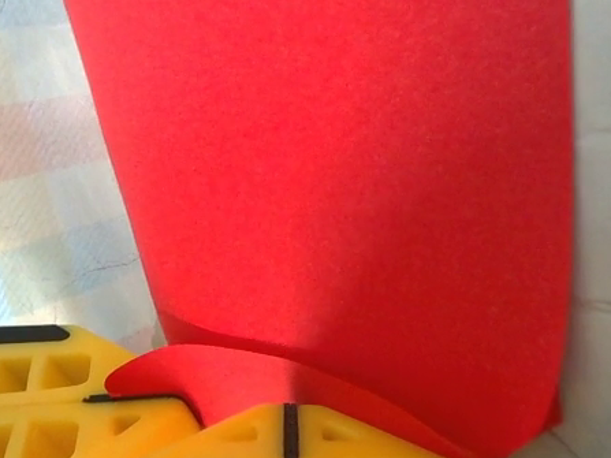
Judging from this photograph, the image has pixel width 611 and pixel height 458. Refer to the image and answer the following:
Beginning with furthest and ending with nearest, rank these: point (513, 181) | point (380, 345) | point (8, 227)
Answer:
point (8, 227) > point (380, 345) > point (513, 181)

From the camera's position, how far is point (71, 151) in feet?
0.471

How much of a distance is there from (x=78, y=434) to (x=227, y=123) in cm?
7.3

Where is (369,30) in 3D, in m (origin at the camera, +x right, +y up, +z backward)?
(0.007, 0.023, -0.062)

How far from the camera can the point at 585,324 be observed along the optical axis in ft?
0.179

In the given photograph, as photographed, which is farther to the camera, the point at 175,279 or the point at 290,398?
the point at 175,279

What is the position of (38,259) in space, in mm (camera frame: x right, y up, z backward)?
(-104, -12, -204)

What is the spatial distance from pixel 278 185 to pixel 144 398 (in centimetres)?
6.7

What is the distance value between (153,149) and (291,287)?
4.2 cm

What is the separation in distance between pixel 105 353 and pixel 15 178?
0.100 meters

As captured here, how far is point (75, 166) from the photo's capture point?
5.71 inches

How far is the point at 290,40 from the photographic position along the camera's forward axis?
7.1 centimetres

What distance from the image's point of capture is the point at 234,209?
9.2cm

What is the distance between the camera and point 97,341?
133 mm

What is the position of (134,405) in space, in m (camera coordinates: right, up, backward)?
(-0.038, -0.039, -0.118)

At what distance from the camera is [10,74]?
0.164m

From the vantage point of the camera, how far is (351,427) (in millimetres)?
79

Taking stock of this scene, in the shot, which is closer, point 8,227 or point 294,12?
point 294,12

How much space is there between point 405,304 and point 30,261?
190mm

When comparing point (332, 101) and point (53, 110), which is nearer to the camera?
point (332, 101)

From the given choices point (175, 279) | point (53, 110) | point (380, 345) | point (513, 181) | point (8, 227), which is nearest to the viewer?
point (513, 181)

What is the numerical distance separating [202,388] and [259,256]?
40 mm

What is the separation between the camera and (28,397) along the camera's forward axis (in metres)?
0.116
